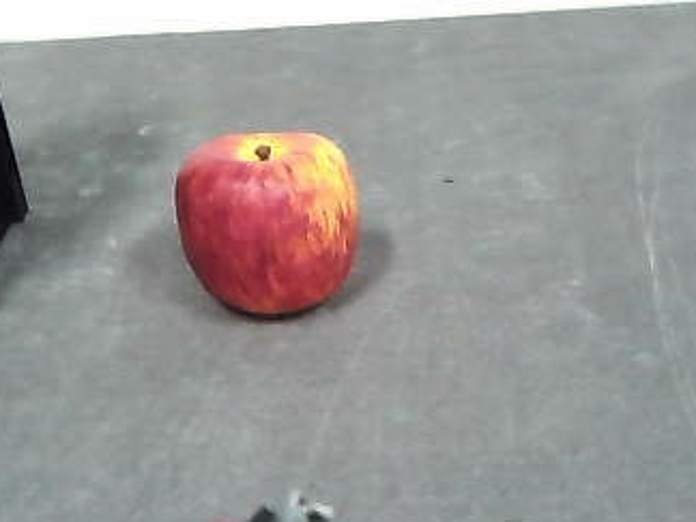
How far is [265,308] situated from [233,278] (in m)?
0.02

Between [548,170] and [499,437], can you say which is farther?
[548,170]

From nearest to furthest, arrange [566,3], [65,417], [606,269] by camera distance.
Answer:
1. [65,417]
2. [606,269]
3. [566,3]

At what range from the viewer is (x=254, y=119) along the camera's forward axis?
0.58 m

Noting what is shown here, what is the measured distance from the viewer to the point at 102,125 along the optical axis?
0.58 m

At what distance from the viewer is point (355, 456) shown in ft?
1.03

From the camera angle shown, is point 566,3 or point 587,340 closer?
point 587,340

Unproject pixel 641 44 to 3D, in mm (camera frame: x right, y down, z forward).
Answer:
(189, -140, 656)

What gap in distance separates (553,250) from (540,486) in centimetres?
15.2

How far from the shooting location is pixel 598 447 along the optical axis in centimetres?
31.3

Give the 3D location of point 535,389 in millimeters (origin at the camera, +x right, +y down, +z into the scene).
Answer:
(66, 45, 341)

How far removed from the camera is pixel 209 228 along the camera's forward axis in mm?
364

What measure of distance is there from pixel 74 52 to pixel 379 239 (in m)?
0.37

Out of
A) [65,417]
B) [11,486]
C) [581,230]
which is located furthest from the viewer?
[581,230]

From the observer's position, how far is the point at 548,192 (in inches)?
18.72

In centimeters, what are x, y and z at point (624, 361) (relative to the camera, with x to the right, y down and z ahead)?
(9.9, 3.7, 35.2)

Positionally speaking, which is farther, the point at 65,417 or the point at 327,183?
the point at 327,183

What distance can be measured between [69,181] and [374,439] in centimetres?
27.2

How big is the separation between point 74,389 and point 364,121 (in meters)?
0.27

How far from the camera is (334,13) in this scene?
2.399 ft

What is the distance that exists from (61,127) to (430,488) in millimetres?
377

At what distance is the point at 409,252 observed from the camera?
0.43 m

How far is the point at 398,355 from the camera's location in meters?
0.36
